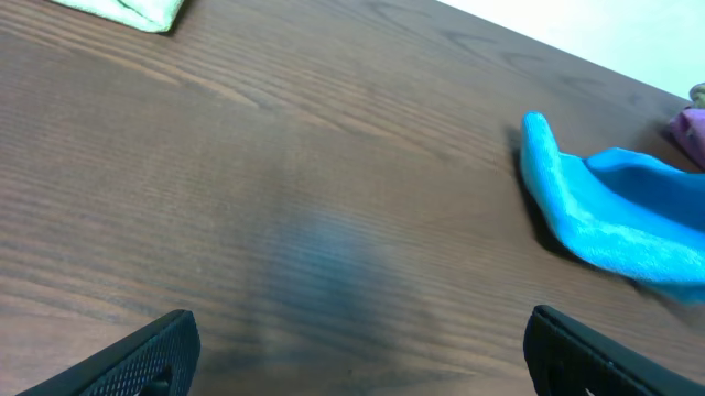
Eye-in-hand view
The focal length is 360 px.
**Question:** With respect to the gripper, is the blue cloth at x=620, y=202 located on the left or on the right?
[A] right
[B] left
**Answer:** A

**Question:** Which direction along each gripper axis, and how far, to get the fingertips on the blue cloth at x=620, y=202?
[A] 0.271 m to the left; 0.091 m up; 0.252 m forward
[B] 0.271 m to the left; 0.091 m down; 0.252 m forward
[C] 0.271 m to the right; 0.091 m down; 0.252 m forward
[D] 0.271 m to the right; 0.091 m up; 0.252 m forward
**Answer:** C

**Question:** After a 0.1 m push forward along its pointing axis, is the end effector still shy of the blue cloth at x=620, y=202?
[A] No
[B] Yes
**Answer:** B

